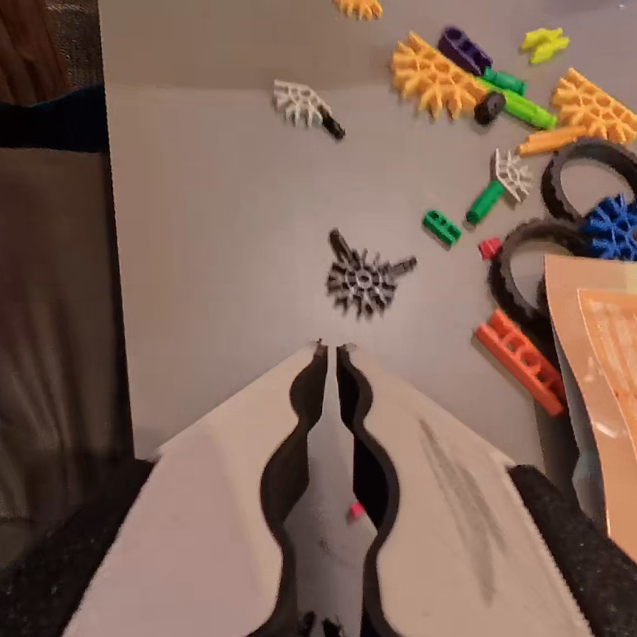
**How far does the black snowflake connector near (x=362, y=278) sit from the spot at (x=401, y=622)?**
14.3cm

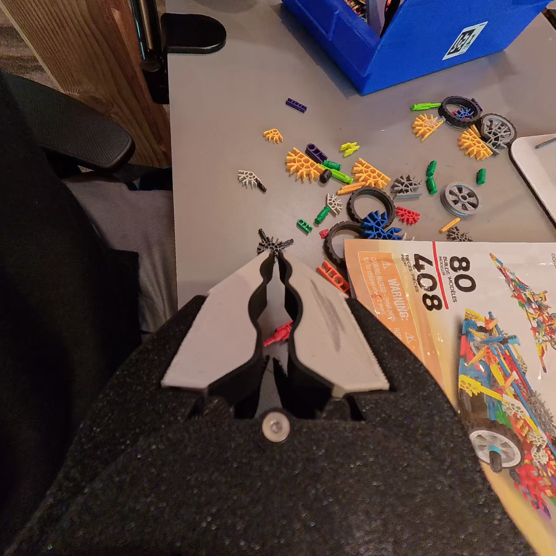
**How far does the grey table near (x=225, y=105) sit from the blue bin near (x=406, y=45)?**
18.7cm

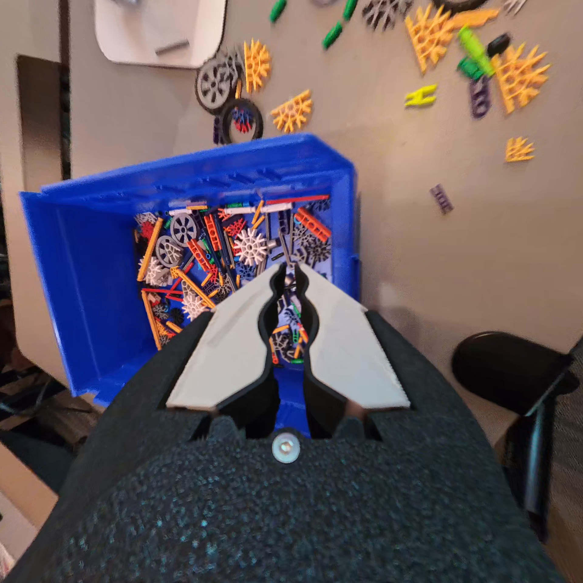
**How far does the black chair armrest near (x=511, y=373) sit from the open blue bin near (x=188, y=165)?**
28.9cm

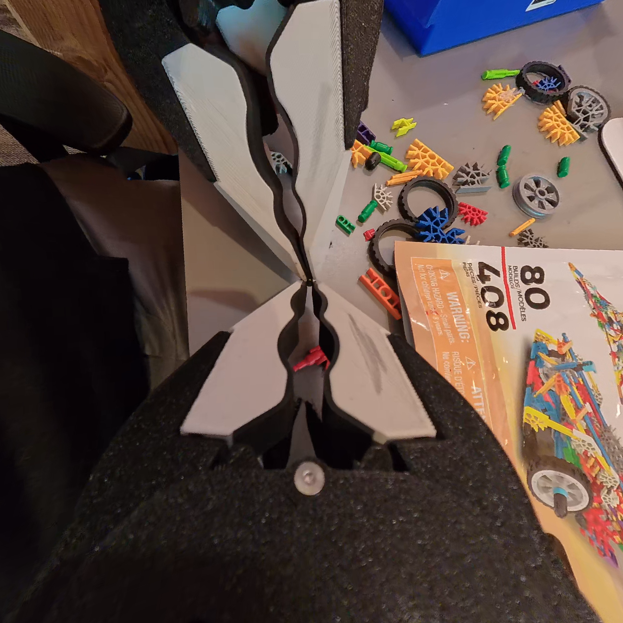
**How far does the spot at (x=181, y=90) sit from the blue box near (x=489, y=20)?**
30.3cm

